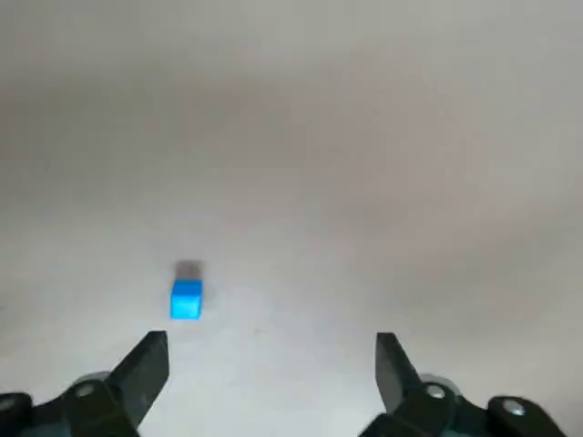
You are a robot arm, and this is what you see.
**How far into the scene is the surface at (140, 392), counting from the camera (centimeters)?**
11.6 centimeters

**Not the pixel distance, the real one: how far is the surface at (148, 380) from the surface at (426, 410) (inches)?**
3.6 inches

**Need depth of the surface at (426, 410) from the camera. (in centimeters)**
8.8 centimeters

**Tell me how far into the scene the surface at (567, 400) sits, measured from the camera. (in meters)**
0.378 meters

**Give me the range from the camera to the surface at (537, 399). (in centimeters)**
37.1 centimeters

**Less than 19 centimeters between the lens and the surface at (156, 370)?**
yes

